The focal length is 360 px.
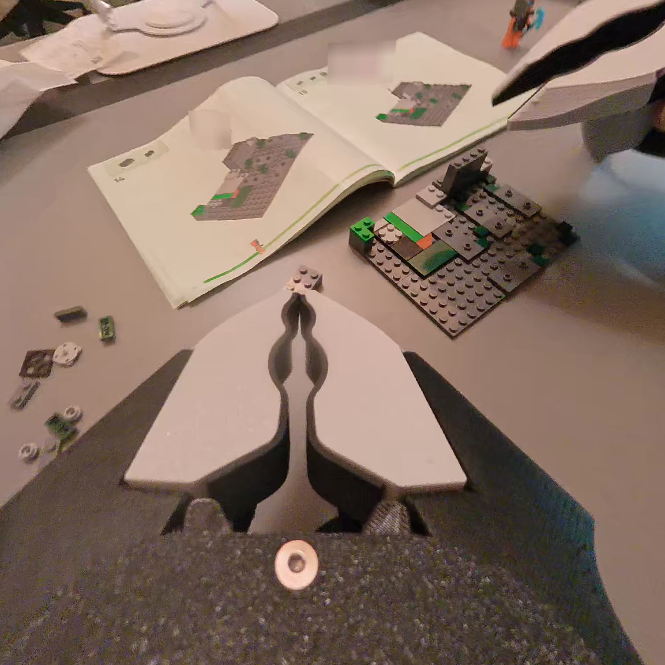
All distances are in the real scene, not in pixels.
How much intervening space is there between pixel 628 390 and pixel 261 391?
22.0 cm

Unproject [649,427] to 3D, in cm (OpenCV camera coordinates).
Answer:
(16.2, 4.9, 20.2)

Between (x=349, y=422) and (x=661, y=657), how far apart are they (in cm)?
18.5

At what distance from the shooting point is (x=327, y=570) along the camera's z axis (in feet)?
0.165

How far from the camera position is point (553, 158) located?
30.5 cm

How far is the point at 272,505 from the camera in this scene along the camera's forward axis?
17.3cm

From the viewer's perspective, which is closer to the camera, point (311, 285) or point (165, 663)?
point (165, 663)

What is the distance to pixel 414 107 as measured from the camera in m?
0.331

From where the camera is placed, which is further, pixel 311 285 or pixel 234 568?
pixel 311 285

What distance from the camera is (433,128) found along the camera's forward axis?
31.5 cm

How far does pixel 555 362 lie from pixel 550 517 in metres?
0.178

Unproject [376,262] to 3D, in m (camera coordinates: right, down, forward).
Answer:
(0.028, -0.048, 0.242)

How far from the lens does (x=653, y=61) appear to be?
164 mm

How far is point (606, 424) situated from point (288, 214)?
8.82 inches

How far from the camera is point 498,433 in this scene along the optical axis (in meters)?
0.079

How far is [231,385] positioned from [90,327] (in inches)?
7.22

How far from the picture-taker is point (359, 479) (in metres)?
0.067

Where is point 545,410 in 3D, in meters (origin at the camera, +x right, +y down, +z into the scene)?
(0.112, 0.041, 0.204)

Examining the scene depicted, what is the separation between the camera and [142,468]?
0.207 feet

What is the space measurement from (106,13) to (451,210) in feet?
1.499
